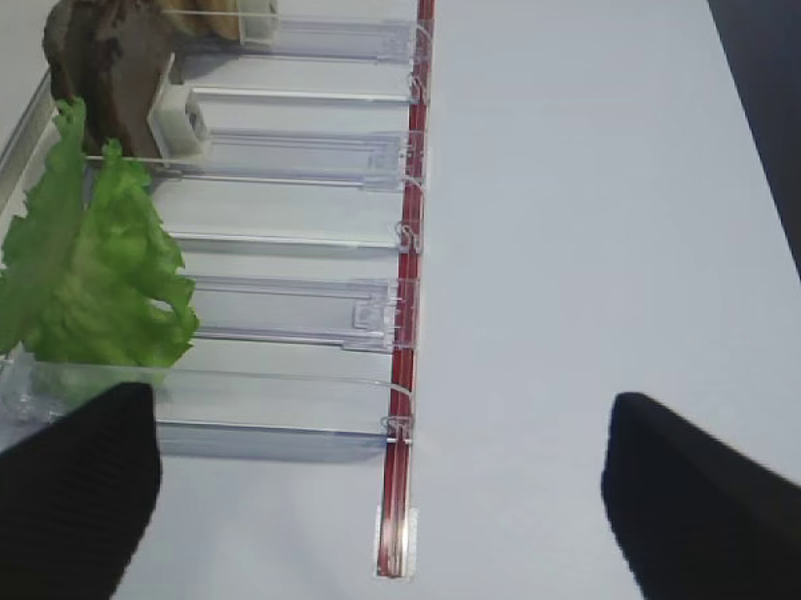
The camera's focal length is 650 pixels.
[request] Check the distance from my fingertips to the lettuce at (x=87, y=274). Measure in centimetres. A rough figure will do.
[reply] 19 centimetres
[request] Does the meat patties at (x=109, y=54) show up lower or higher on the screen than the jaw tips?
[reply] Higher
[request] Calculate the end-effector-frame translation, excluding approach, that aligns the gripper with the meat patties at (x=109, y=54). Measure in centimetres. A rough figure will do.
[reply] Left 13 centimetres; up 6 centimetres
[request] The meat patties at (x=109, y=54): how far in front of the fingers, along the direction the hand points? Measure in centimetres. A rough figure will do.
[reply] 22 centimetres
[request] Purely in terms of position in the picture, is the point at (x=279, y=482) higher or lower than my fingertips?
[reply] Lower
